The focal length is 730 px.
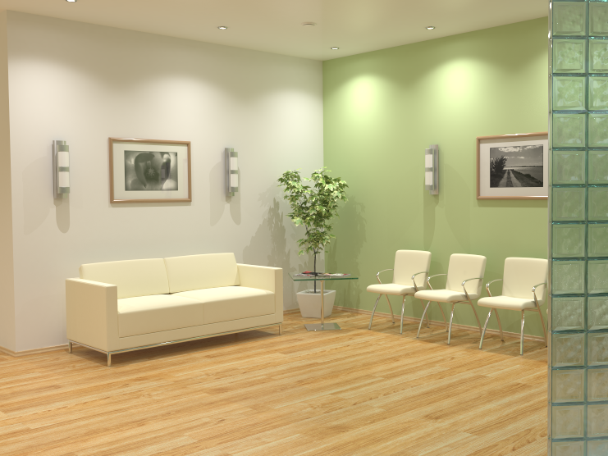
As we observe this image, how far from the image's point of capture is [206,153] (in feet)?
28.4

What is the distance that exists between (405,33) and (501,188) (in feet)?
6.70

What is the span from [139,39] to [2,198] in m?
2.22

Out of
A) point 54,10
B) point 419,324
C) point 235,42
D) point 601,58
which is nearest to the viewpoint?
point 601,58

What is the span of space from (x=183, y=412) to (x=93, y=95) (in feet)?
12.7

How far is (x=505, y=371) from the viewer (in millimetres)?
6281

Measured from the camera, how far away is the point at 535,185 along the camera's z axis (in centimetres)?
744

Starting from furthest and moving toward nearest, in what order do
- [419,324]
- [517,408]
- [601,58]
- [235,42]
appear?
[235,42] → [419,324] → [517,408] → [601,58]

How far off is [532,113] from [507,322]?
2.25 m

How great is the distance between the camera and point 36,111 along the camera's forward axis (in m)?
7.34

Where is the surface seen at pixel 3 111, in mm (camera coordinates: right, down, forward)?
(-2924, -1142, 7278)

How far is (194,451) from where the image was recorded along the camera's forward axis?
14.8 feet

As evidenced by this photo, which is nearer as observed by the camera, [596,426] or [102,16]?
[596,426]

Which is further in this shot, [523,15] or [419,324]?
[419,324]

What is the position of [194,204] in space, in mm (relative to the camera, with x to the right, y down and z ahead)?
(-1266, -273, 8559)

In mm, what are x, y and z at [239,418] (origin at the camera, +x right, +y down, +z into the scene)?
(-450, 1333, 5135)

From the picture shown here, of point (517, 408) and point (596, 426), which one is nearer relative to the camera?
point (596, 426)

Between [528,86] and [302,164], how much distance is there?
327 cm

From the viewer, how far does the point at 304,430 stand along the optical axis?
4.83 meters

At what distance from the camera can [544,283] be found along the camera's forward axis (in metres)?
7.10

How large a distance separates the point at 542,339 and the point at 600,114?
4105 mm

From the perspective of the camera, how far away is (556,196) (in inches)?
152

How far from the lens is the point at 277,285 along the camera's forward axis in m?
8.06
